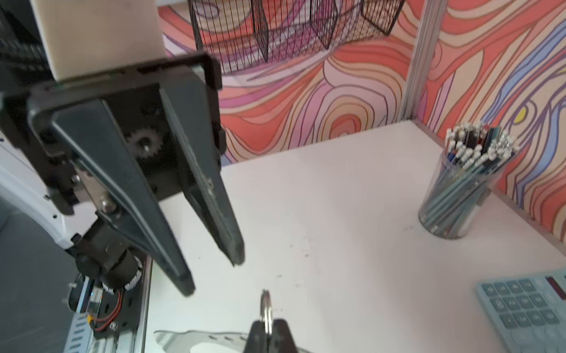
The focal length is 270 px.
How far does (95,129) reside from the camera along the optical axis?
0.108 meters

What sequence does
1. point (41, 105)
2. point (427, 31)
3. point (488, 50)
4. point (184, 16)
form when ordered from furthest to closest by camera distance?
point (427, 31)
point (488, 50)
point (184, 16)
point (41, 105)

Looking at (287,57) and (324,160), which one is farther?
(324,160)

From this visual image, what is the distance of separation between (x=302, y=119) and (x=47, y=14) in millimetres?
696

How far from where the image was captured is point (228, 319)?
441 millimetres

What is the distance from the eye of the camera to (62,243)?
1.217ft

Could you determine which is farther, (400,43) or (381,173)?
(400,43)

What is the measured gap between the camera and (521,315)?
409mm

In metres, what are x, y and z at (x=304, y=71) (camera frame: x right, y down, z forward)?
(0.050, -0.247, 0.697)

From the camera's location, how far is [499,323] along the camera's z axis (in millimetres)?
409

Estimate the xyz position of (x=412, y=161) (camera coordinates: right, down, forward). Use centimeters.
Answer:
(31.1, -3.3, 68.4)

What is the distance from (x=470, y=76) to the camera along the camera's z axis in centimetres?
63.8

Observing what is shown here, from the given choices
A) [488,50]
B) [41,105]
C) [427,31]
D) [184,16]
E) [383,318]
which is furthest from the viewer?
[427,31]

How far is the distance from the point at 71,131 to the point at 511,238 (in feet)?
2.153

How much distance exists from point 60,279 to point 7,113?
21.55 inches

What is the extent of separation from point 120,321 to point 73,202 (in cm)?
39.3

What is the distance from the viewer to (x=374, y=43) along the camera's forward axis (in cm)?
69.7

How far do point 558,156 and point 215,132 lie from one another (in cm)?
63.4

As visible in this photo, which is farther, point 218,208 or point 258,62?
point 258,62

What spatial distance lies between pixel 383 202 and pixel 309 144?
31.0 centimetres

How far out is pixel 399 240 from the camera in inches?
20.85

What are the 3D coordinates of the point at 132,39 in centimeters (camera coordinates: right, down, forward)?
(-7.3, -6.2, 12.9)

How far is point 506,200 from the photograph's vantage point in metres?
0.604
